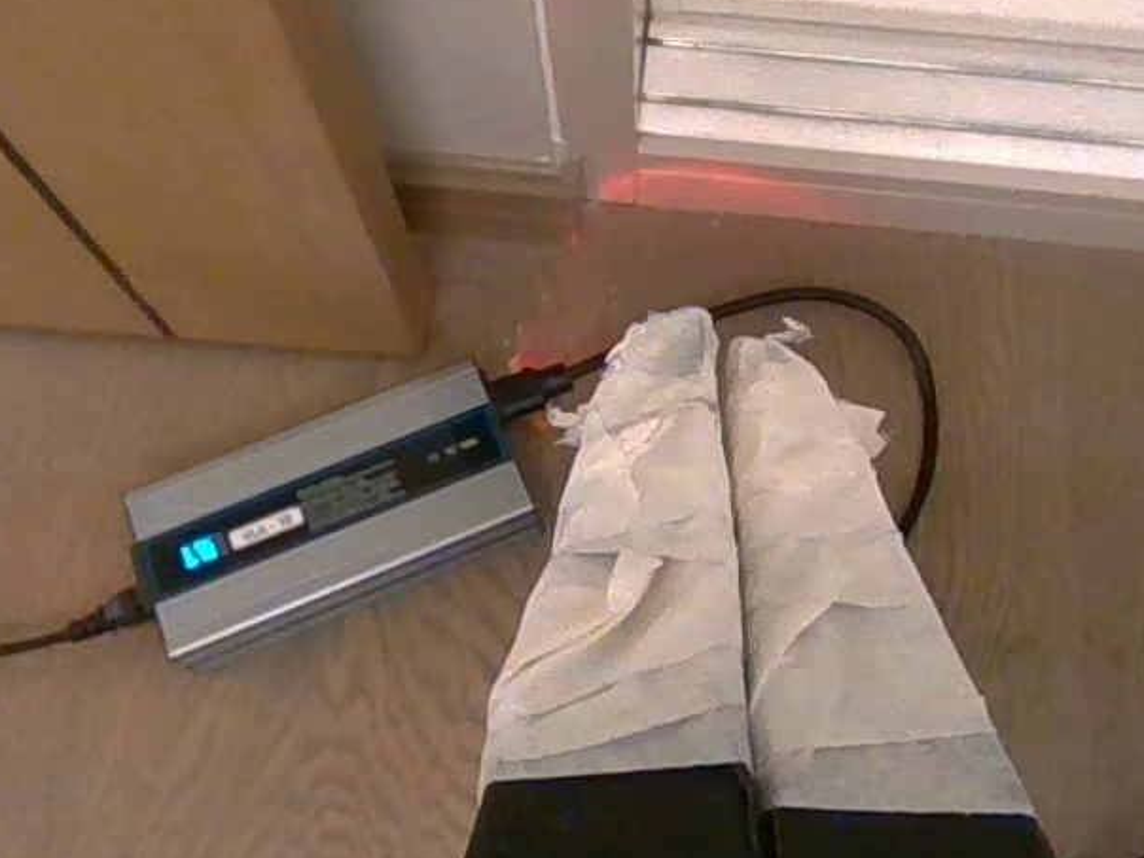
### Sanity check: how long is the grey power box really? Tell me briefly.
Around 0.221 m, longest side.

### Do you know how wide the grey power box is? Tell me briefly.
Best guess: 0.108 m.

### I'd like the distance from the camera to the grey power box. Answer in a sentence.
It's roughly 0.704 m from the lens.

